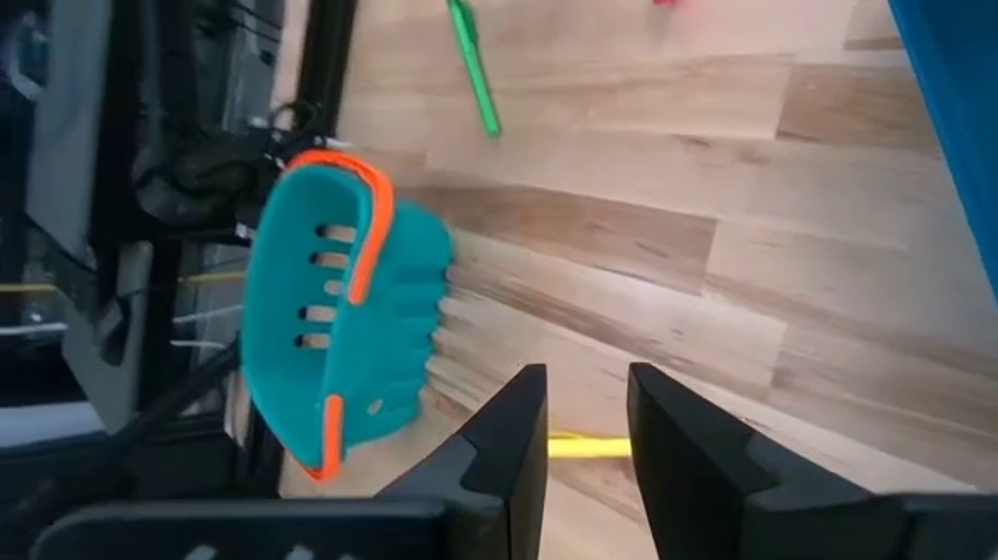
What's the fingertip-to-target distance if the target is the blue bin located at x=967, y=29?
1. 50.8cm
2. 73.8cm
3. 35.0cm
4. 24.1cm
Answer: 4
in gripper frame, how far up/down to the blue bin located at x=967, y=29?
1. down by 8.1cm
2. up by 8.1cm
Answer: 2
